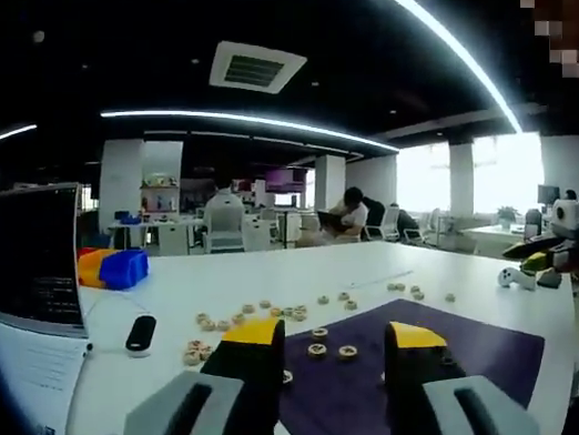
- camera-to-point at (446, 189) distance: 4.35m
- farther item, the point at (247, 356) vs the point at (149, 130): the point at (149, 130)
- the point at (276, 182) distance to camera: 3.47m
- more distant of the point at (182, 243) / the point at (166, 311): the point at (182, 243)
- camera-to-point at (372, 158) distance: 6.20m
